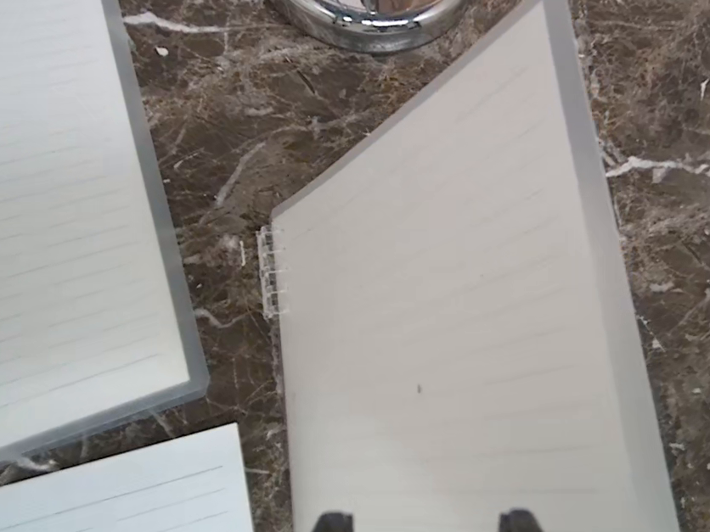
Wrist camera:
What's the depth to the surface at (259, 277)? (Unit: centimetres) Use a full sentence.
The z-distance from the camera to the surface at (259, 277) is 29.7 centimeters.
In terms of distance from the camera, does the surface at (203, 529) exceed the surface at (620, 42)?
no
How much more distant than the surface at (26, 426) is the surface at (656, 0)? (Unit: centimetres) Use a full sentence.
Along the optical axis, the surface at (656, 0) is offset behind the surface at (26, 426) by 10.1 centimeters.
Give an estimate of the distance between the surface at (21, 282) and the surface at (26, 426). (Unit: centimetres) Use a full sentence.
The Euclidean distance from the surface at (21, 282) to the surface at (26, 426) measures 6.0 centimeters.
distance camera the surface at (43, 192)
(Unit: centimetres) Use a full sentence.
In camera coordinates, the surface at (43, 192) has a depth of 29.3 centimeters.
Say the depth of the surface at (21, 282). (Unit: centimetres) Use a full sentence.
The distance between the lens and the surface at (21, 282) is 28.2 centimeters.
